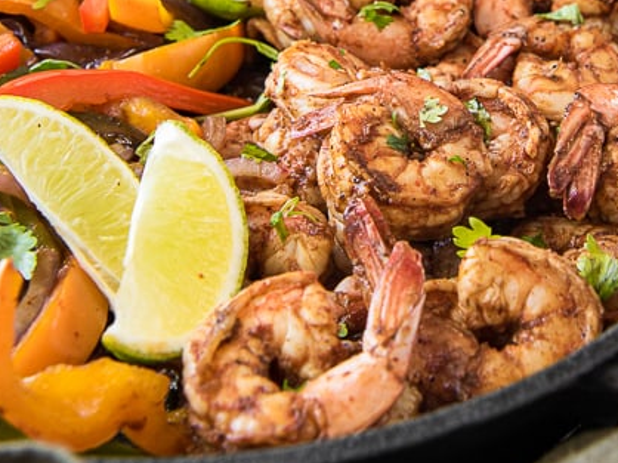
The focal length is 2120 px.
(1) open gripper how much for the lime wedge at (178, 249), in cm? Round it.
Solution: 3 cm
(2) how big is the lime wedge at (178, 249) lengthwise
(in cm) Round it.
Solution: 5 cm
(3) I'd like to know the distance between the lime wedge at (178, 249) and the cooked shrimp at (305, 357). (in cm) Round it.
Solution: 5 cm
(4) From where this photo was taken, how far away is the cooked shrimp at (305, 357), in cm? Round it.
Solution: 48 cm
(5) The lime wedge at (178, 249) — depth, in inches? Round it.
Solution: 20 in
